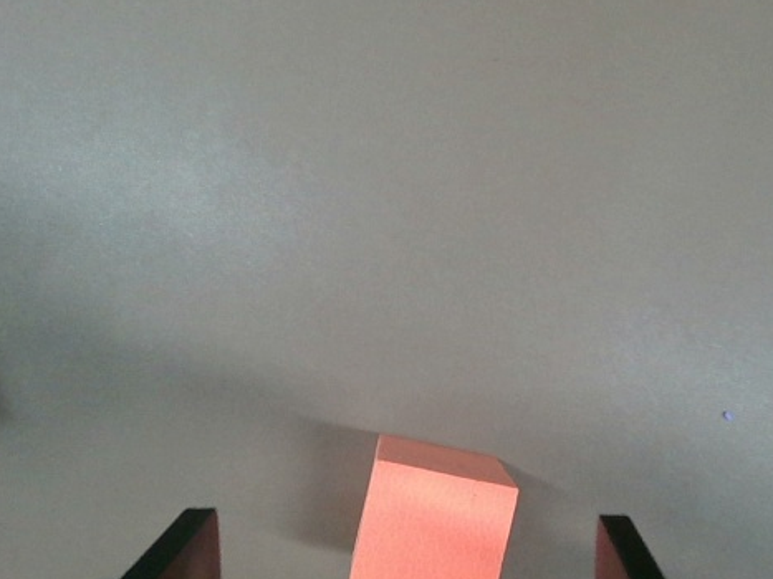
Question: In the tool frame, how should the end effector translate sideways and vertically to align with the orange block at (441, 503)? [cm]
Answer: Right by 0.7 cm, down by 2.7 cm

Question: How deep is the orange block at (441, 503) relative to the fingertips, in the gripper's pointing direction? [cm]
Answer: About 9.3 cm

